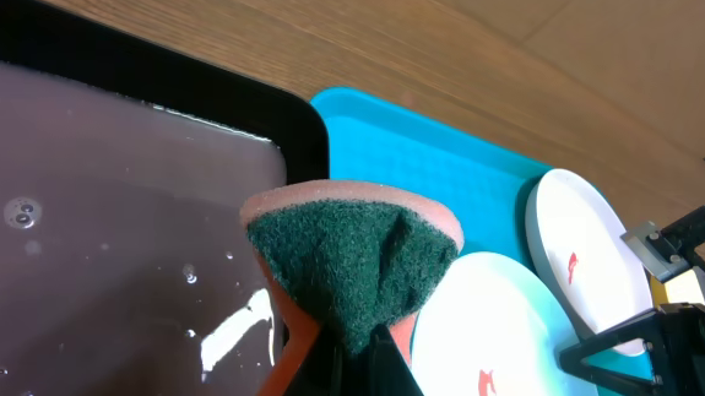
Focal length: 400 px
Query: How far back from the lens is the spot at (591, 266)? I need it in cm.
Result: 40.8 cm.
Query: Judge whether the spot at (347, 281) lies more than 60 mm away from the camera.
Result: Yes.
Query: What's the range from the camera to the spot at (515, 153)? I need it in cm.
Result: 39.2 cm.
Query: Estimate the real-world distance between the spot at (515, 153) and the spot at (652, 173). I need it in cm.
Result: 41.0 cm.
